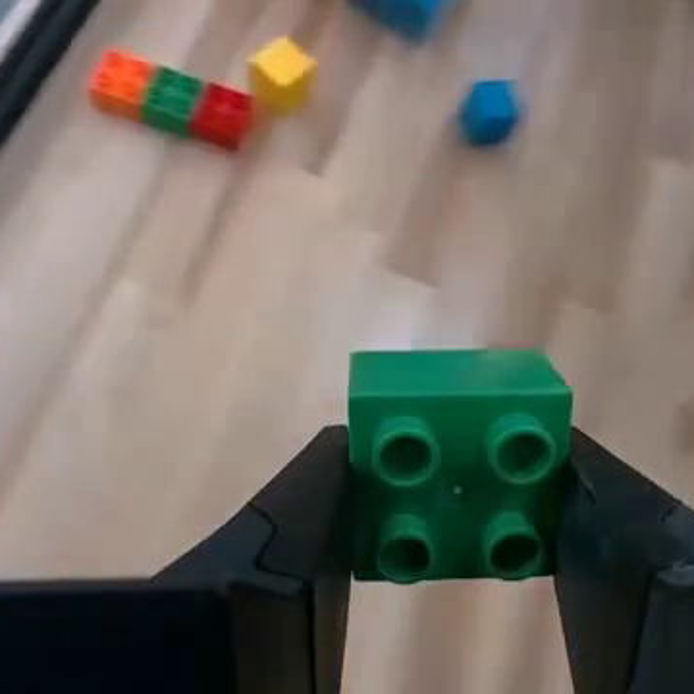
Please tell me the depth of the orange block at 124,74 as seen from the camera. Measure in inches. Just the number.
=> 15.1
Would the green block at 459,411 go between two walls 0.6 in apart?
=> no
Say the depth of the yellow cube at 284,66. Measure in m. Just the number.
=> 0.397
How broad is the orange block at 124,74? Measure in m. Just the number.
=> 0.032
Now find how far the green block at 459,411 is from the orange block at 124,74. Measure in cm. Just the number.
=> 38.6
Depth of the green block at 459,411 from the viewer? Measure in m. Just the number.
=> 0.090
